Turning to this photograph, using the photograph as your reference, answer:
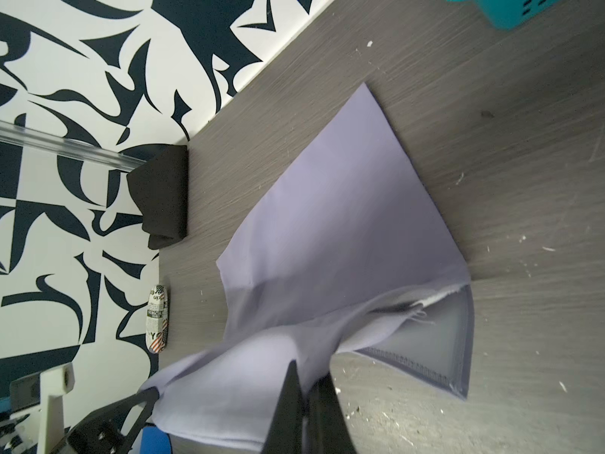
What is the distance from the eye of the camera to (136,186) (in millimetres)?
693

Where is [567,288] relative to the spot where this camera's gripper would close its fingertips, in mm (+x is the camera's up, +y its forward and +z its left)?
(7, 96, -203)

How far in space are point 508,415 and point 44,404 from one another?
48.2 cm

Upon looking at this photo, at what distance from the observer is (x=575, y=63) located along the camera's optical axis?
199 millimetres

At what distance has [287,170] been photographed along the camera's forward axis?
1.367 feet

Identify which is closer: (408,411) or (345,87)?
(408,411)

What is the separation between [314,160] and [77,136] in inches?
27.06

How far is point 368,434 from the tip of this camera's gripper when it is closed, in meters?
0.265

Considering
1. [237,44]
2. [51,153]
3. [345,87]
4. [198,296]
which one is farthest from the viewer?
[51,153]

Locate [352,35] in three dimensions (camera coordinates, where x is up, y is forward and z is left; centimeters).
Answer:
(24.9, 35.4, -7.0)

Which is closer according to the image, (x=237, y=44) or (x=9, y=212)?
(x=237, y=44)

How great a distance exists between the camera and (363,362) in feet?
0.975

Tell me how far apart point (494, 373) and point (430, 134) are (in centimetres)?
22.2

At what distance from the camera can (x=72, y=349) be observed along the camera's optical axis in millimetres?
633

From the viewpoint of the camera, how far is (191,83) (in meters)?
0.562

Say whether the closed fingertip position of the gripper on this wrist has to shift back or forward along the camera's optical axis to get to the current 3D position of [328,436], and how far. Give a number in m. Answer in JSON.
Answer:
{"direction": "back", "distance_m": 0.034}

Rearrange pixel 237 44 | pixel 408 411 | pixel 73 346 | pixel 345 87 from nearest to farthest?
pixel 408 411, pixel 345 87, pixel 237 44, pixel 73 346

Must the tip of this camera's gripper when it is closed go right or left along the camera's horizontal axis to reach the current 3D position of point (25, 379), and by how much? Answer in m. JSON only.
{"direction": "left", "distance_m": 0.330}

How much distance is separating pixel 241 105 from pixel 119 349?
674 millimetres

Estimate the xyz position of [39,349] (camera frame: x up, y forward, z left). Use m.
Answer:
(-0.261, 0.594, 0.598)

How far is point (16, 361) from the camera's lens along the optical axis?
56.6cm

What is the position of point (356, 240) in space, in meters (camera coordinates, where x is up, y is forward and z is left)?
(-0.016, 0.321, -0.068)

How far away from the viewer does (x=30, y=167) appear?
0.651 m

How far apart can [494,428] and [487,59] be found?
1.031ft

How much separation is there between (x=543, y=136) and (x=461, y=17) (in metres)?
0.146

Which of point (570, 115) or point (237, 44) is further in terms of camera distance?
point (237, 44)

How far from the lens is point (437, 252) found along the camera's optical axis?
25.5 cm
